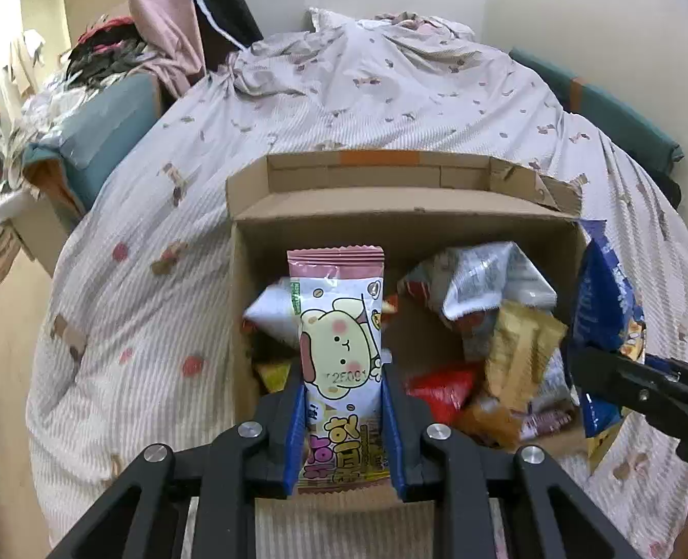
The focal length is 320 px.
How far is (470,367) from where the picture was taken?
228 mm

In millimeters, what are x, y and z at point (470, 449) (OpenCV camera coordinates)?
(32, 43, 67)

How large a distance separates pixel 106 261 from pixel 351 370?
0.354 metres

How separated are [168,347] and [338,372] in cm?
25.6

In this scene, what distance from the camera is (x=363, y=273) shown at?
11.4cm

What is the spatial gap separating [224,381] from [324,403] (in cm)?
20.6

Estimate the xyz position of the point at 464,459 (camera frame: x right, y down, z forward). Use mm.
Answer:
(30, 43, 64)

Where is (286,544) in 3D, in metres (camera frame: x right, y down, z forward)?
(-0.044, 0.202, 0.175)

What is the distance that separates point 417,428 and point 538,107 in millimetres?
986

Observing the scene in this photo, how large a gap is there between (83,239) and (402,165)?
410 mm

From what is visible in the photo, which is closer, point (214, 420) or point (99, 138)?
point (214, 420)

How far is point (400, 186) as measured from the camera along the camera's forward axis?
0.370m

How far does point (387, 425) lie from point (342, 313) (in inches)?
1.58

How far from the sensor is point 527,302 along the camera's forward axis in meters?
0.213

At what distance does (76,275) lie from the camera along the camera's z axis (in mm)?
277

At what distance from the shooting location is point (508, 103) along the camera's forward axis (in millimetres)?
694

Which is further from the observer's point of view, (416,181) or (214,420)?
(416,181)

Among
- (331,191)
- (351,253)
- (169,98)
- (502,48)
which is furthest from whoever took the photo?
(502,48)

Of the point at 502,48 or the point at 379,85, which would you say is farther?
the point at 502,48

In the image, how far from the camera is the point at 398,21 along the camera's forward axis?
39.07 inches

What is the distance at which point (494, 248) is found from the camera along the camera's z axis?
0.739 feet

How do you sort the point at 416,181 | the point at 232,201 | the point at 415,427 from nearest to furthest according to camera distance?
the point at 415,427 < the point at 232,201 < the point at 416,181

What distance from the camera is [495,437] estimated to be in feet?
0.658
